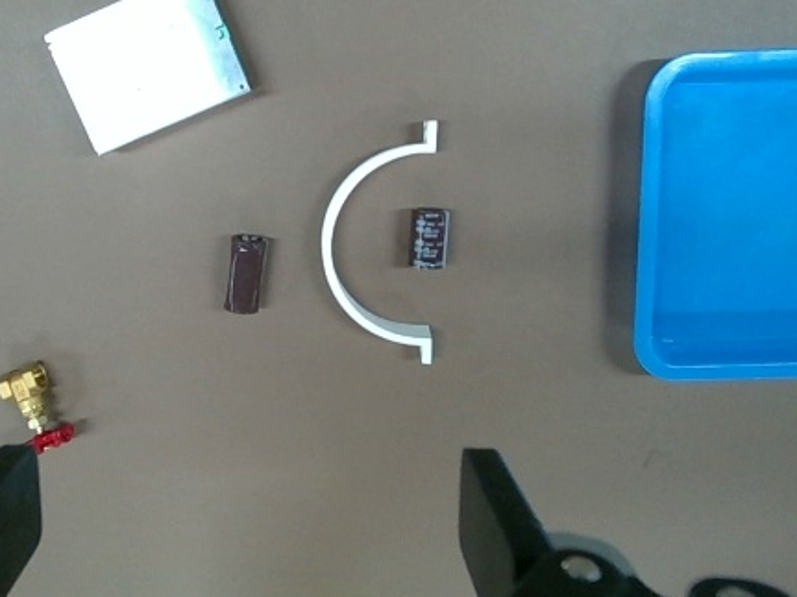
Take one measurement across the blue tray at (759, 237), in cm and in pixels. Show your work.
Physical span ≈ 26.2 cm
Edges: (757, 52), (757, 377)
Apparent span = 377 − 52 = 325 px
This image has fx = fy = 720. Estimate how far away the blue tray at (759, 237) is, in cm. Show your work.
Depth = focal length × physical span ÷ apparent span = 720 × 26.2 ÷ 325 = 58.0 cm
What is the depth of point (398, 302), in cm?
61.0
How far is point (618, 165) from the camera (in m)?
0.58
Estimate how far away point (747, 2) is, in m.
0.56
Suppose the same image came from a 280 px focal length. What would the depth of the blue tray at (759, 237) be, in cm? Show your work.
Depth = focal length × physical span ÷ apparent span = 280 × 26.2 ÷ 325 = 22.6 cm
